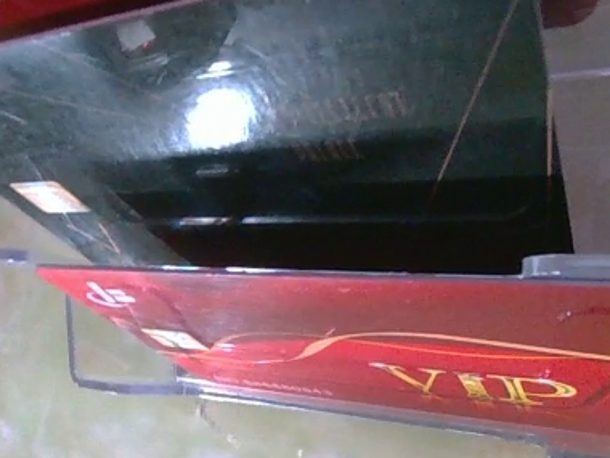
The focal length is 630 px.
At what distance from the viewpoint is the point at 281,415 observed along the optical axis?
0.132 metres

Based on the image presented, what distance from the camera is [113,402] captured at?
0.508 ft

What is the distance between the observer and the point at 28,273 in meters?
0.171

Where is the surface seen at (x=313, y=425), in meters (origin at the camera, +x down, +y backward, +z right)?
(0.041, -0.128, 0.002)

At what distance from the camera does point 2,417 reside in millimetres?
175

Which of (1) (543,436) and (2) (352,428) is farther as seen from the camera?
(2) (352,428)

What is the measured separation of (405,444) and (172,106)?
0.080 meters

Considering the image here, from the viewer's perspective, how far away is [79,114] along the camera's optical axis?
0.261 feet

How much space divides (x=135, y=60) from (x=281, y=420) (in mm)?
87

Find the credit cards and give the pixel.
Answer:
(427, 355)

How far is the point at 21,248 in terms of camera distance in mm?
173

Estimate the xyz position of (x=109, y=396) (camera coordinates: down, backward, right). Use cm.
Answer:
(4.2, -15.5, -4.9)

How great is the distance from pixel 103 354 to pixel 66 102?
0.310 feet

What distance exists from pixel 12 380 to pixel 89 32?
0.450 ft

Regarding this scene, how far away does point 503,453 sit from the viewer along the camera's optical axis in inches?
4.34

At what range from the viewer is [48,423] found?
0.166 metres
